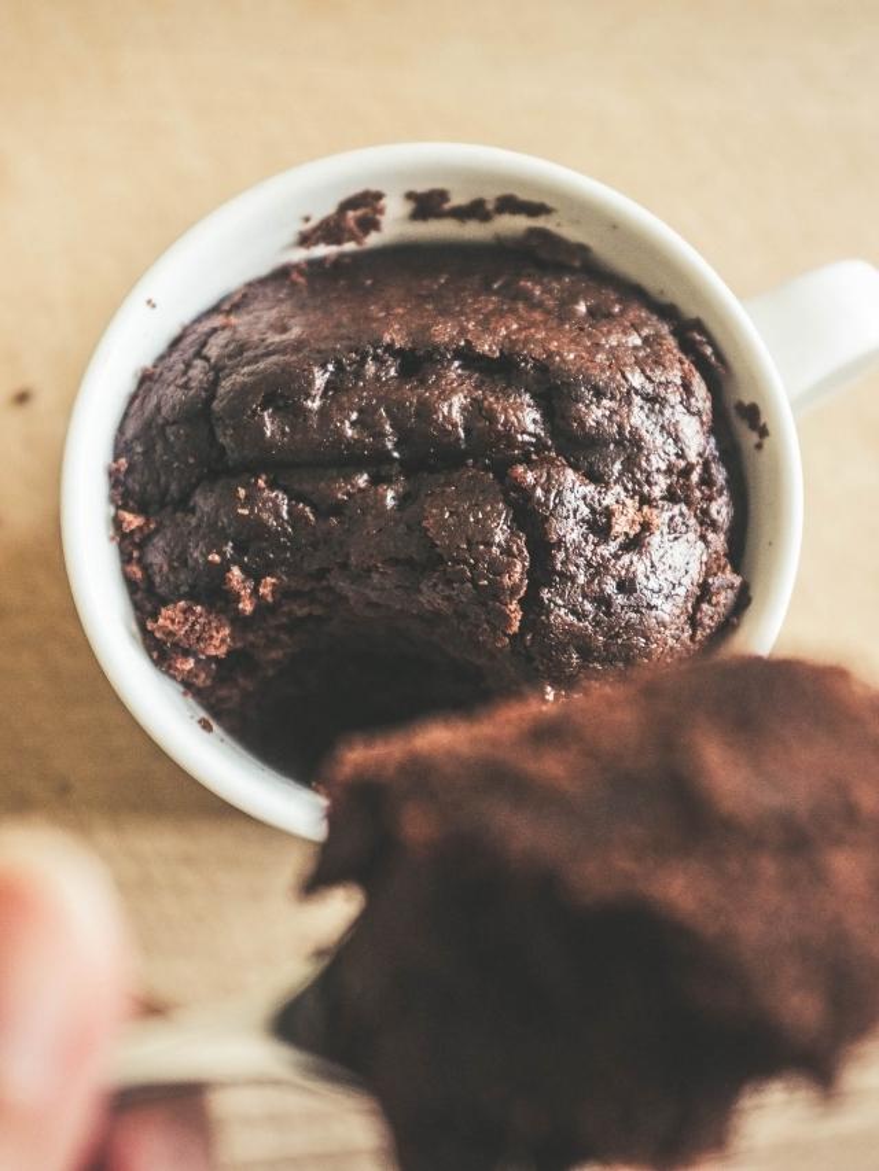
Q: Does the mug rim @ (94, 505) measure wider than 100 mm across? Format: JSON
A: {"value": false}
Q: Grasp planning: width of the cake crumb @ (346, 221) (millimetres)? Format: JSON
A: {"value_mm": 6}
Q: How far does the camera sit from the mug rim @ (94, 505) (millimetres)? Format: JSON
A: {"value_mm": 205}
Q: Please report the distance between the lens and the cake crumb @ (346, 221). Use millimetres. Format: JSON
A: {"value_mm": 212}
